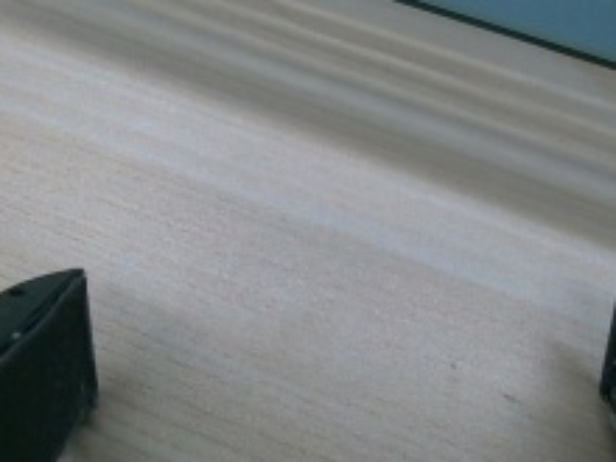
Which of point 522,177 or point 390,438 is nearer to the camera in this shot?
point 390,438

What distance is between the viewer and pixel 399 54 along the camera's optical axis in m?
0.140

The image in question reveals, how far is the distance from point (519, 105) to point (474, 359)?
6.0cm

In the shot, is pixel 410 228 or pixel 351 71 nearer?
pixel 410 228

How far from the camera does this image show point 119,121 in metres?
0.129

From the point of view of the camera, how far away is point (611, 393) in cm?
9.4

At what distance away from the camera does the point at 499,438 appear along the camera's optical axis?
0.096m

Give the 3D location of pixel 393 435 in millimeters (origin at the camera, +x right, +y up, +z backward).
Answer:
(14, -33, -96)

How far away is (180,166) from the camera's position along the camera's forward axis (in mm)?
123

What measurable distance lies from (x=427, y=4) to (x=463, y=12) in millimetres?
10

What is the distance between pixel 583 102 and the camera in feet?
0.436

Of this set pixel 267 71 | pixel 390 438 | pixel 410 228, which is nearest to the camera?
pixel 390 438

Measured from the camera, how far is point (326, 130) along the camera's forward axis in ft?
0.420

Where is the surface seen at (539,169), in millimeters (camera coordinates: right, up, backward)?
(46, 12, -124)

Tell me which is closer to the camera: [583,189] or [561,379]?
[561,379]

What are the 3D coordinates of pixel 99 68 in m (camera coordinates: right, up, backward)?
(-0.047, 0.036, -0.137)

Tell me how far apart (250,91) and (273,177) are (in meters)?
0.024

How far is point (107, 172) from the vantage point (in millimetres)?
122

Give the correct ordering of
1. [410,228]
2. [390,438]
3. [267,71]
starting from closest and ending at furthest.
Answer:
[390,438] → [410,228] → [267,71]

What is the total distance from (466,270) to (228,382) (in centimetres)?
4.7

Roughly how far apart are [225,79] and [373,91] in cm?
3.3

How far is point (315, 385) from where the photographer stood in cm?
10.0
